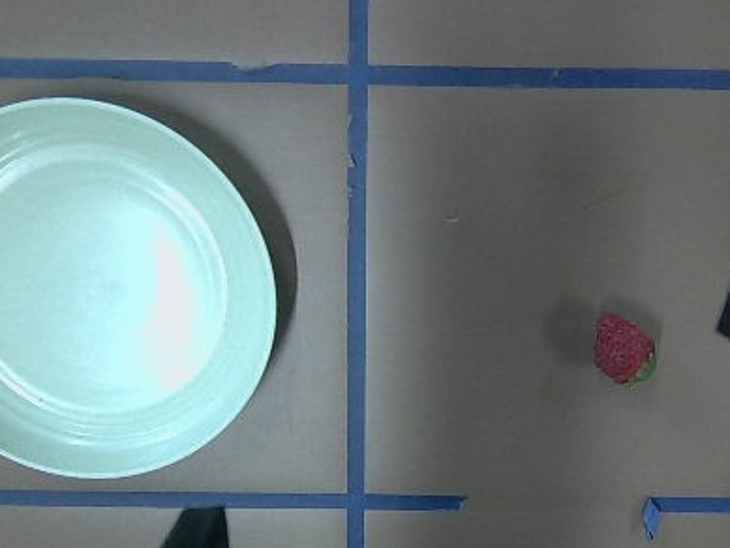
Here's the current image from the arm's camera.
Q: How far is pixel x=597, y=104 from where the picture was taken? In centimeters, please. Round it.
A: 44 cm from the camera.
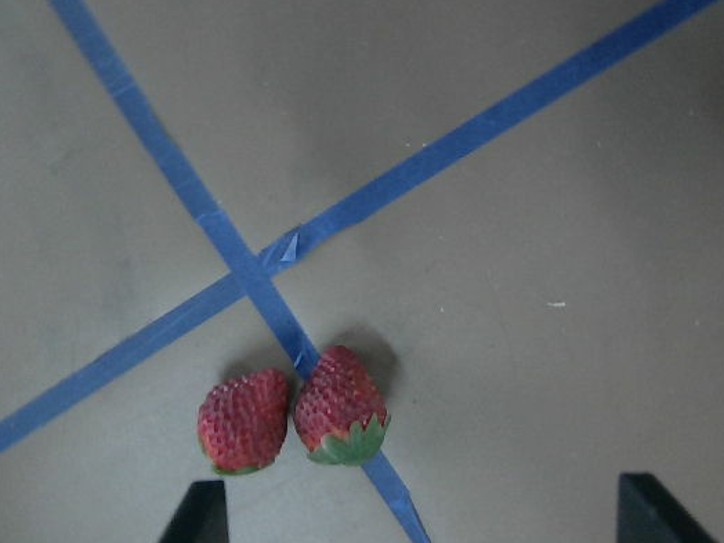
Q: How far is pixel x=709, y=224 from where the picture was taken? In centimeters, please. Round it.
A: 22 cm from the camera.
